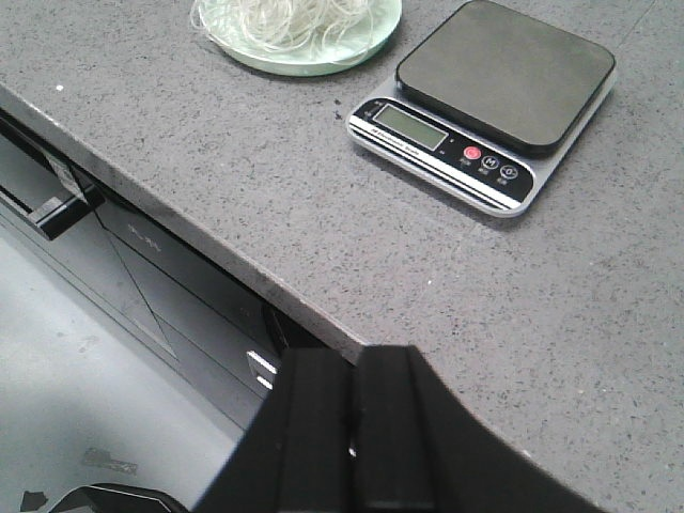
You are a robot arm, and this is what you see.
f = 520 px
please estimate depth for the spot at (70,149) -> 43.1 centimeters
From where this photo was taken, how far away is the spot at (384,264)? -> 34.9 centimeters
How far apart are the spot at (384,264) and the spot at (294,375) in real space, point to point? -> 24.2 centimeters
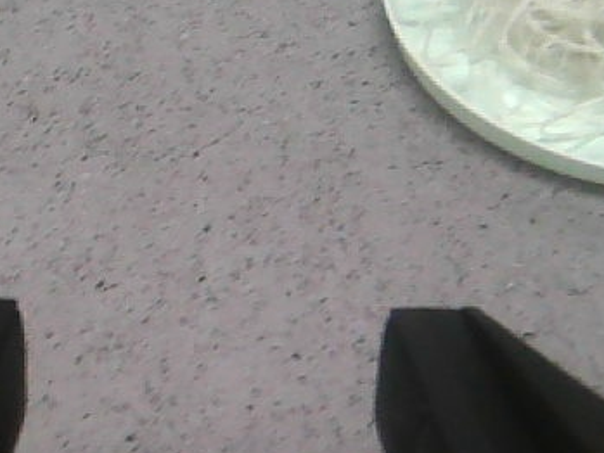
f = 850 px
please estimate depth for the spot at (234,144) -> 31.3 centimeters
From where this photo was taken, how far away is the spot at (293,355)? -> 26.8 centimeters
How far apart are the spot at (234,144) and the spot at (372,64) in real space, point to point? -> 6.9 centimeters
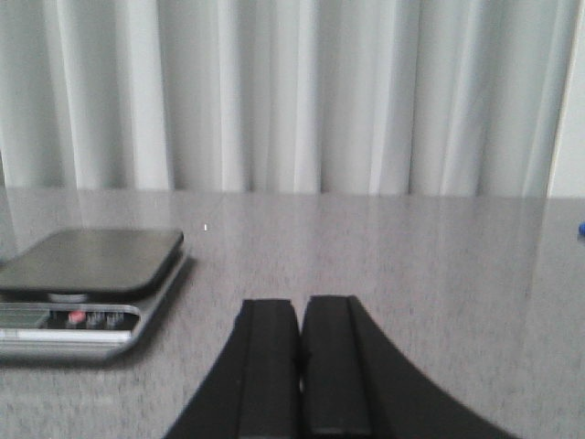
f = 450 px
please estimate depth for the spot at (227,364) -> 8.9 centimeters
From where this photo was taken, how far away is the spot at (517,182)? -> 79.5 centimeters
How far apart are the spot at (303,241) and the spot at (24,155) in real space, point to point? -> 56.7 centimeters
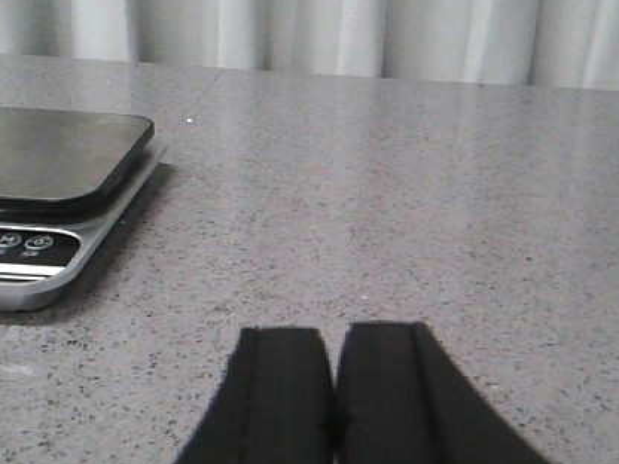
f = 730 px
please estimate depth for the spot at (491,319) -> 33.8 centimeters
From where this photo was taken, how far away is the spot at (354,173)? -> 50.4 centimeters
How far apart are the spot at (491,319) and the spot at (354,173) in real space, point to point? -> 19.1 centimeters
